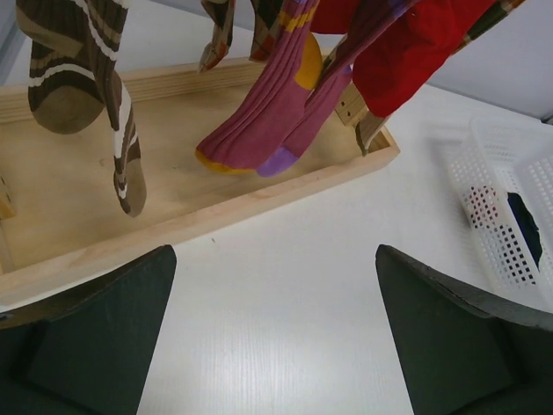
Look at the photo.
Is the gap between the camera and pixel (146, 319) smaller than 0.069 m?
No
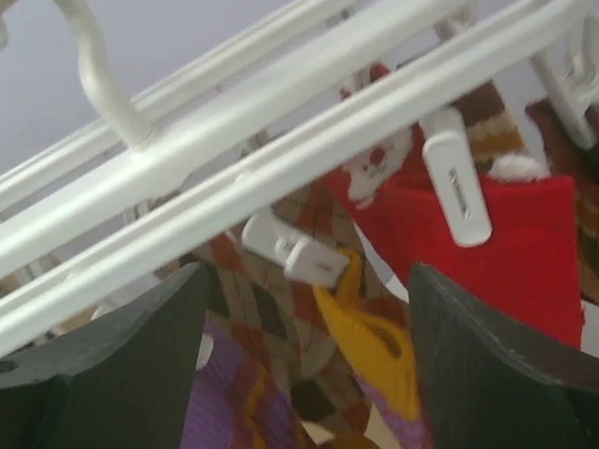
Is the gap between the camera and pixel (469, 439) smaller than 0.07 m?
No
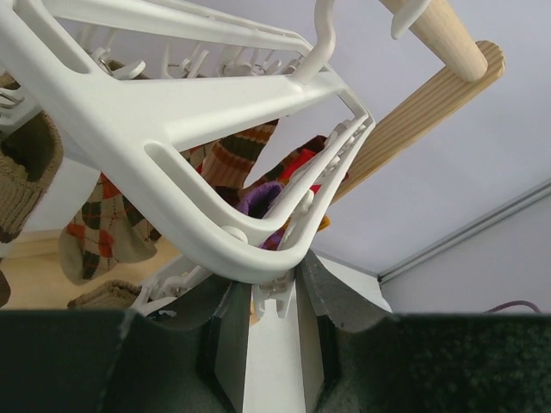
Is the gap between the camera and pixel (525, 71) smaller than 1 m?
Yes
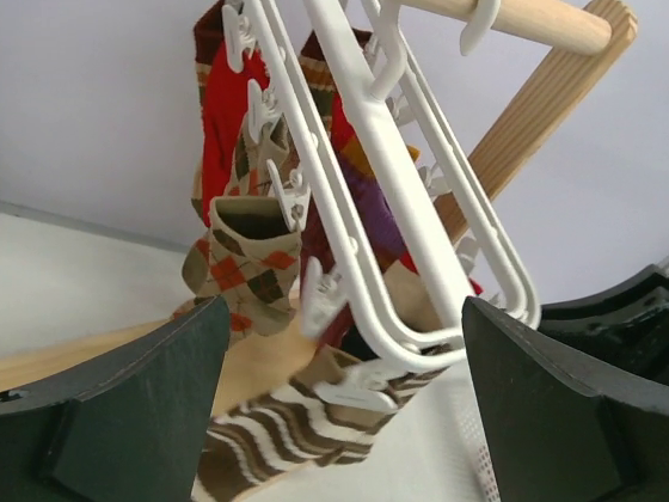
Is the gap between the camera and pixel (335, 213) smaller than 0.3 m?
Yes
